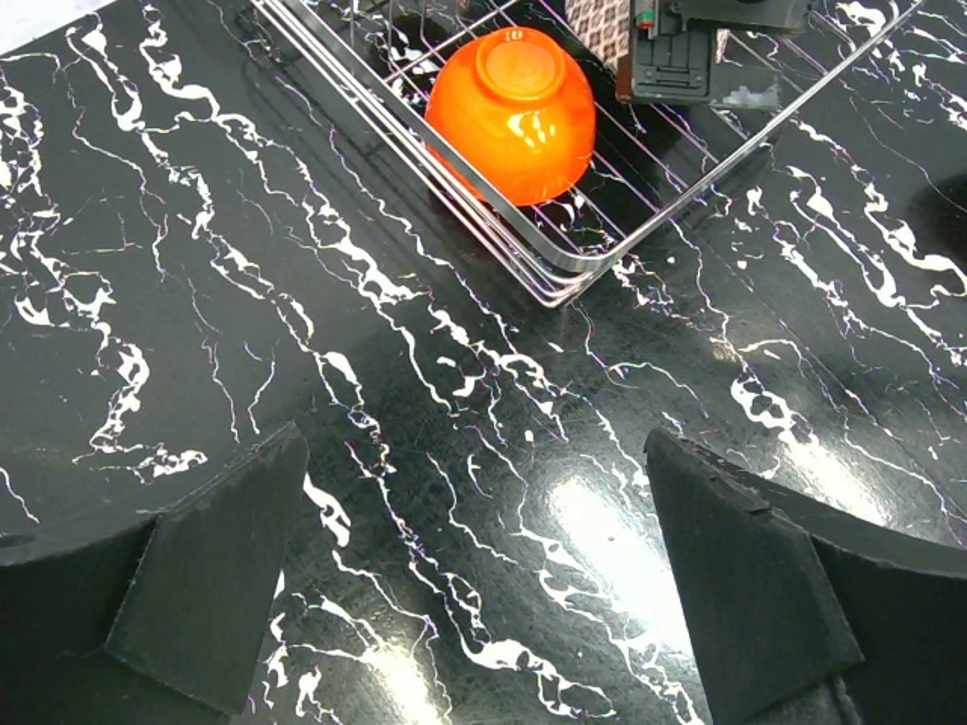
the orange bowl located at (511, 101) lateral displacement from the jaws (cm; count right as positive): 1.5
sideways move to the dish rack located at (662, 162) (cm; use signs: + is right): 12.6
camera-to-dish rack distance (cm): 41.8
fingertip approach offset of the orange bowl (cm): 23.9
